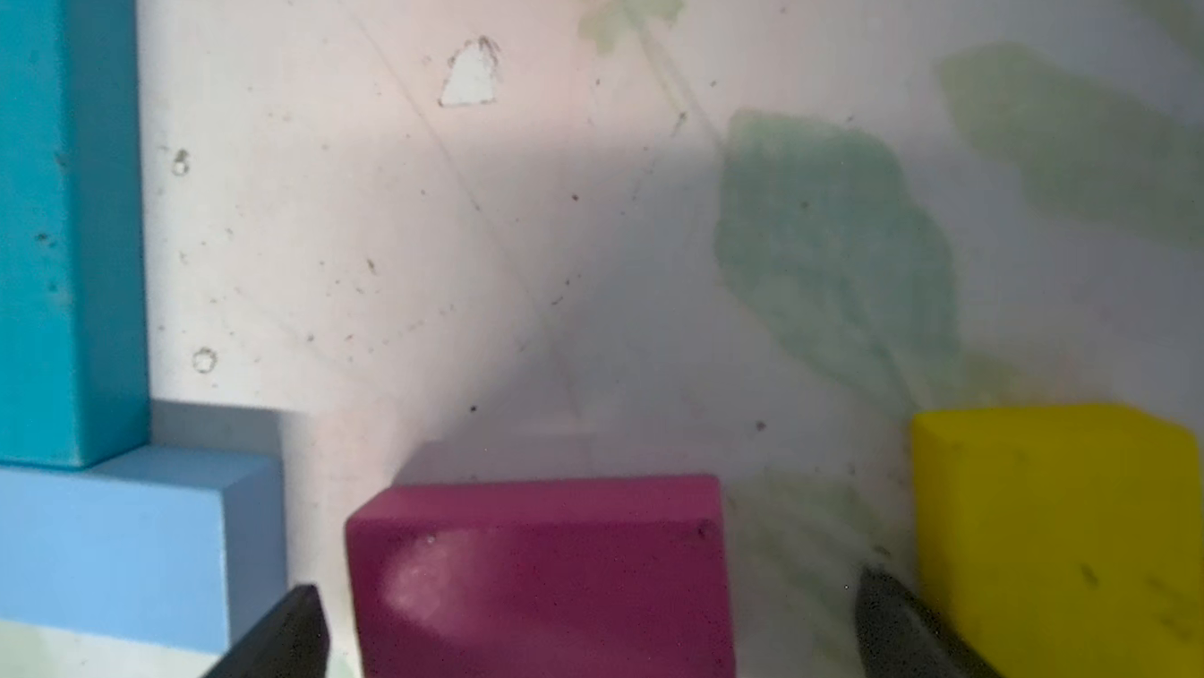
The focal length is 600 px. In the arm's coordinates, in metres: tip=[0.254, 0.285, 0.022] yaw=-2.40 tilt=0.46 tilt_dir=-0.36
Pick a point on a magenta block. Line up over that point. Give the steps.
Magenta block: at (541, 592)
Spot straight below the gripper: (599, 599)
Gap right in the image ≈ -0.007 m
Gap up in the image ≈ 0.004 m
Image right, in the arm's axes = (cos(yaw), sin(yaw)) = (cos(-2.40), sin(-2.40)) = (-0.737, -0.675)
Image up, in the arm's axes = (-sin(yaw), cos(yaw)) = (0.675, -0.737)
Move = gap right × image right + gap up × image up = -0.007 × (-0.737, -0.675) + 0.004 × (0.675, -0.737) = (0.008, 0.002) m
Target = tip + move = (0.254, 0.285) + (0.008, 0.002) = (0.262, 0.287) m
Length of the move = √(0.008² + 0.002²) = 0.008 m
Lined up to begin with (within 0.02 m)? 0.008 < 0.02, so yes
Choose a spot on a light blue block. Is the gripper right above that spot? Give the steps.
Light blue block: at (89, 539)
Spot straight below the gripper: (599, 599)
Gap right in the image ≈ -0.087 m
Gap up in the image ≈ 0.003 m
Image right, in the arm's axes = (cos(yaw), sin(yaw)) = (cos(-2.40), sin(-2.40)) = (-0.737, -0.675)
Image up, in the arm's axes = (-sin(yaw), cos(yaw)) = (0.675, -0.737)
Move = gap right × image right + gap up × image up = -0.087 × (-0.737, -0.675) + 0.003 × (0.675, -0.737) = (0.066, 0.057) m
Target = tip + move = (0.254, 0.285) + (0.066, 0.057) = (0.320, 0.342) m
Length of the move = √(0.066² + 0.057²) = 0.087 m
Lined up (within 0.02 m)? 0.087 ≥ 0.02, so no
